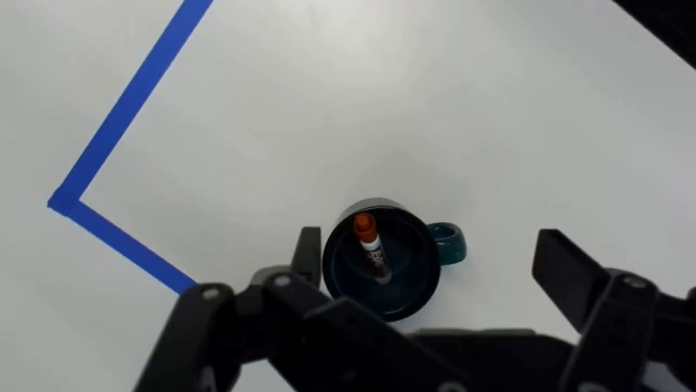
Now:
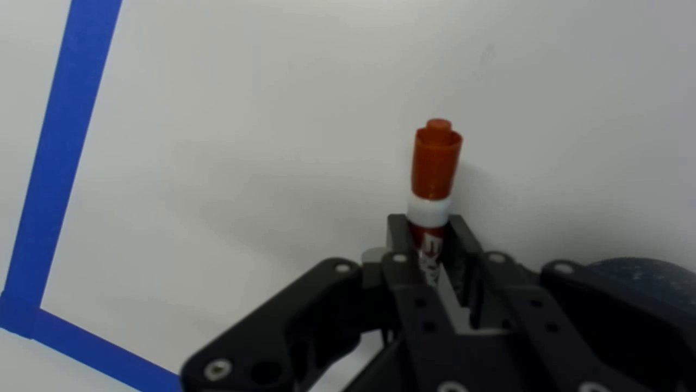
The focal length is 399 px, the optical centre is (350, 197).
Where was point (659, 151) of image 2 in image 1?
[390, 171]
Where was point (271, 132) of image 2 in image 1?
[231, 133]
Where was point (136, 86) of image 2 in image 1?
[171, 99]
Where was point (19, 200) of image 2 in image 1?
[90, 141]
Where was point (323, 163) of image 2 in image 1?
[252, 151]
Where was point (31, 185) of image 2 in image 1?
[99, 135]
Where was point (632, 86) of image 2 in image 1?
[381, 143]
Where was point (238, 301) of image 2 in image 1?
[196, 213]
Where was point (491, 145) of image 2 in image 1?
[326, 156]
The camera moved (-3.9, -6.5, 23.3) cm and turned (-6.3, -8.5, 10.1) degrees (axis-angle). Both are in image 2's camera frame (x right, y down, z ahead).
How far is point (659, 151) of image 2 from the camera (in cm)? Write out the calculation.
Match in image 1: (390, 171)
Lens distortion: small
Corrected for the turn = (390, 171) rotated by (6.3, 8.5, -10.1) degrees = (443, 113)
Parallax in x = 443 - 659 = -216 px
Pixels from centre = 443 - 350 = 93 px
Depth = (focal length * move right - pixels from centre * move ahead) / parallax = (399 * (-3.9) - 93 * 23.3) / (-216) = (-1556.1 - 2166.9) / (-216) = -3723 / (-216) = 17.2 cm
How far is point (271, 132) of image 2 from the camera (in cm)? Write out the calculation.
Match in image 1: (231, 133)
Lens distortion: small
Corrected for the turn = (231, 133) rotated by (6.3, 8.5, -10.1) degrees = (278, 107)
Parallax in y = 107 - 132 = -25 px
Pixels from centre = 107 - 197 = -90 px
Depth = (focal length * move down - pixels from centre * move ahead) / parallax = (399 * (-6.5) - (-90) * 23.3) / (-25) = (-2593.5 - (-2097)) / (-25) = -496.5 / (-25) = 19.9 cm
